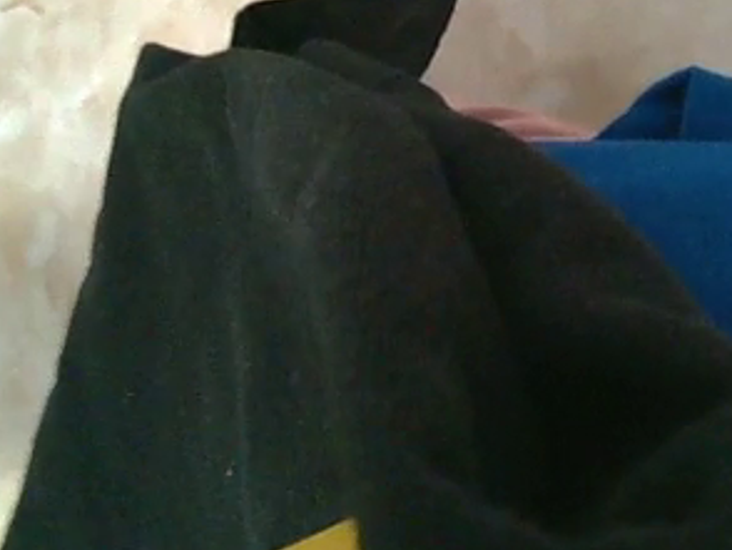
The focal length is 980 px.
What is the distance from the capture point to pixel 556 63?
0.30 metres

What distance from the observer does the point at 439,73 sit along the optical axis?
32.7 centimetres

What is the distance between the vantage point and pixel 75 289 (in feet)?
1.41

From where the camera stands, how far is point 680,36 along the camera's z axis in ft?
0.92

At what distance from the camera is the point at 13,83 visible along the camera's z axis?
0.45m

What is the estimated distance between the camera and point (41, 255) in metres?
0.44
